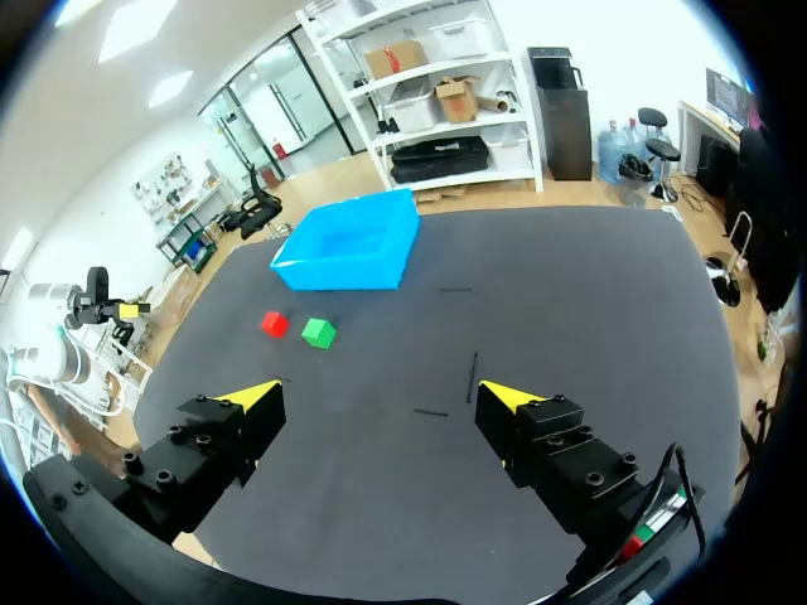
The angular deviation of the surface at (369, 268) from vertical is 2°.
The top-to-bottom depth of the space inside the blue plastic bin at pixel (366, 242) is 7 centimetres.
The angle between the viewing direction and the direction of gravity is 44°.
